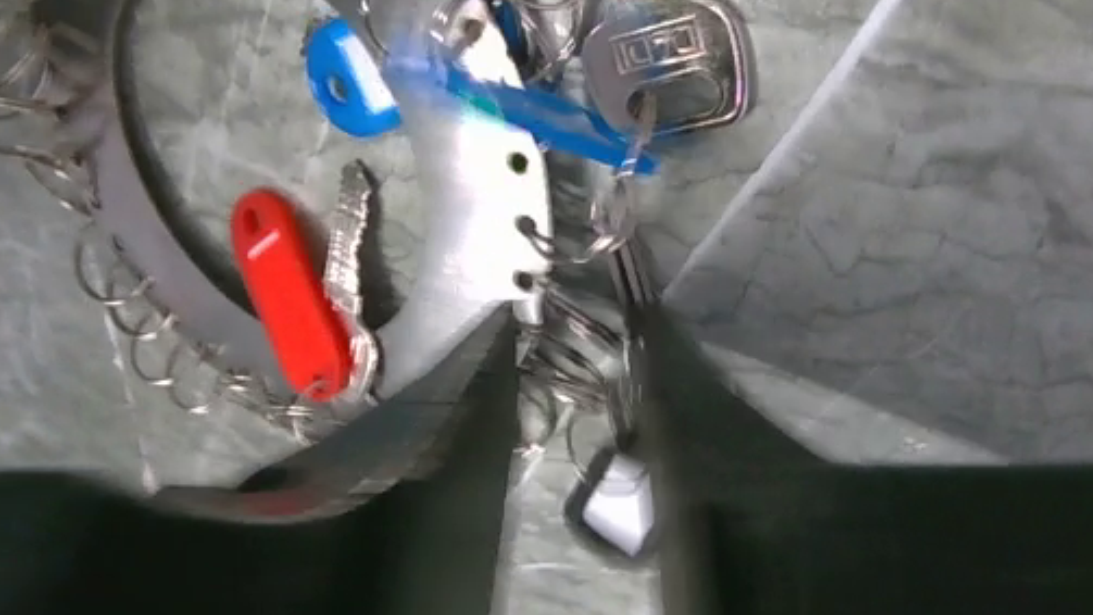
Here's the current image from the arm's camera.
the red-tagged key seen at [309, 337] len: 5cm
3D dist the silver key seen at [353, 209] to the red-tagged key seen at [309, 337]: 3cm
